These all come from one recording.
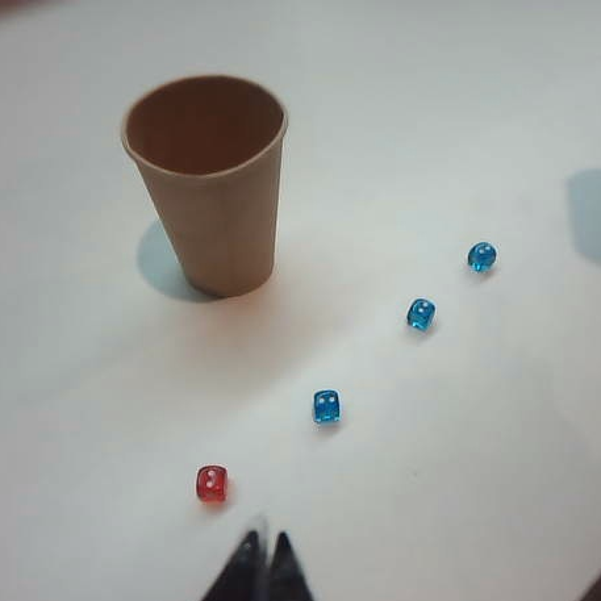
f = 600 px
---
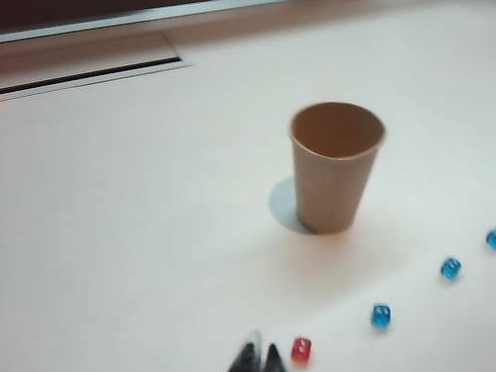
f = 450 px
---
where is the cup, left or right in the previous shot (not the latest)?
left
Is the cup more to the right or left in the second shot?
right
